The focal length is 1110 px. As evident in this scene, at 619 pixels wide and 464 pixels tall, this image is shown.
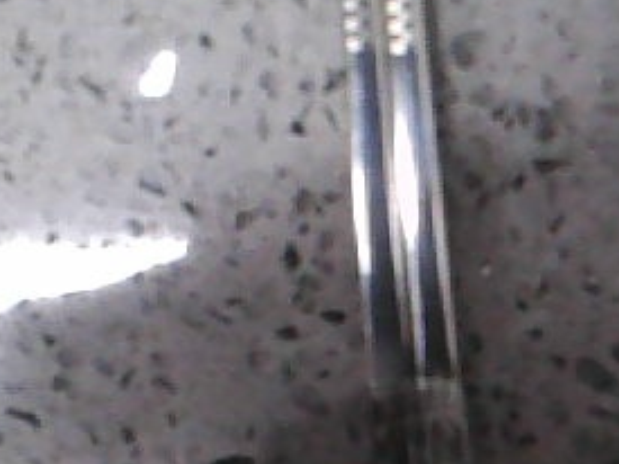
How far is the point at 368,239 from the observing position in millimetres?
119

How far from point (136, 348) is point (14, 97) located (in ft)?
0.097

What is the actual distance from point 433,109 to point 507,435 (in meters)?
0.038

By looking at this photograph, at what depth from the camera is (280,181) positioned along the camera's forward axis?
11.9cm

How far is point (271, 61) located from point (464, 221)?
0.087 feet

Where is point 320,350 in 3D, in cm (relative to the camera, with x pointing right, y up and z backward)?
(0.1, -1.3, -12.3)

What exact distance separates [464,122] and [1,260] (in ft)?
0.170

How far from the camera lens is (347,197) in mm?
118

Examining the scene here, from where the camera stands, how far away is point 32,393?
0.416ft

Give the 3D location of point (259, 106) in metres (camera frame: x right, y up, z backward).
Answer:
(-0.005, 0.013, -0.117)

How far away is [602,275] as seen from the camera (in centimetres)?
11.8

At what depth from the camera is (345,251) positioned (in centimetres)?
12.0

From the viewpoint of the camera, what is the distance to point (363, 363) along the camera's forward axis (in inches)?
4.83

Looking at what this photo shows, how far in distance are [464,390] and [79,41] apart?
55 millimetres

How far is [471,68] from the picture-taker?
0.374 feet

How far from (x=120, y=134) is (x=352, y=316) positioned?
1.23 inches

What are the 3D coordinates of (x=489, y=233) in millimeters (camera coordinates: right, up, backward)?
(19, 0, -118)

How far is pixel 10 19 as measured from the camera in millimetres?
117
